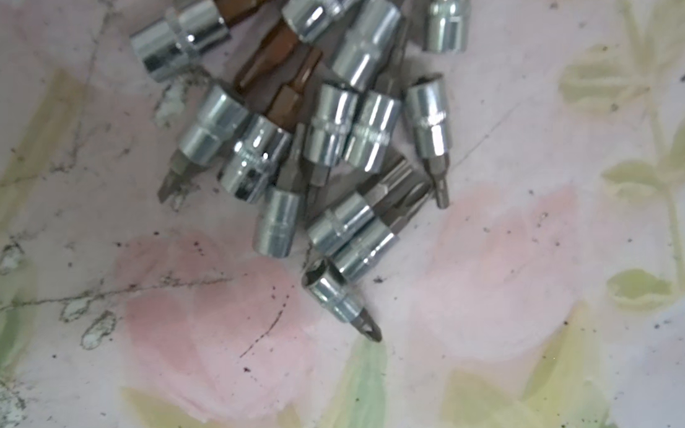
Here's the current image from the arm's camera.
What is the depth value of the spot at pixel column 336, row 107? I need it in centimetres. 10.1 cm
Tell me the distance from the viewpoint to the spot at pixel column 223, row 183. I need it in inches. 4.1 in
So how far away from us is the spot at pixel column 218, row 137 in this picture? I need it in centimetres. 10.1 cm
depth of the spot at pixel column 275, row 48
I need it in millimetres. 96 mm
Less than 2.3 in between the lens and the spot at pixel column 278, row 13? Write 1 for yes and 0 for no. 0
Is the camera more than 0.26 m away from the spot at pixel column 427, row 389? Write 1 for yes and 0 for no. 0
